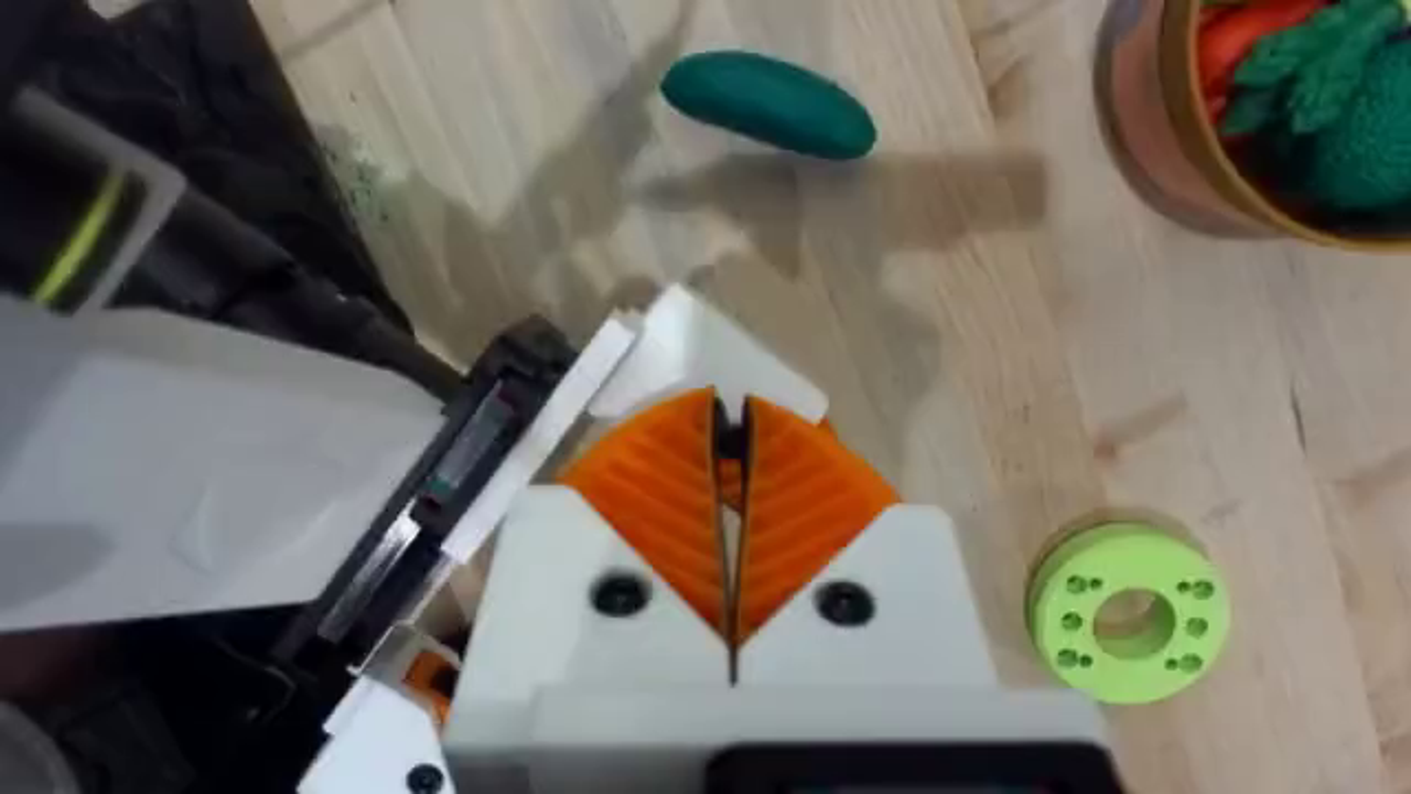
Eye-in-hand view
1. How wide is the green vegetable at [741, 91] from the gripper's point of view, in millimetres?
~32 millimetres.
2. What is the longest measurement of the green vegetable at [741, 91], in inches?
~3.4 inches.
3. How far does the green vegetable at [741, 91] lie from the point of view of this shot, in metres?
~0.325 metres.
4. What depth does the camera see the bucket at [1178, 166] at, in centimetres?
~28.7 centimetres.
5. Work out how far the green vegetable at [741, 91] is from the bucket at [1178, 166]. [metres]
~0.164 metres.
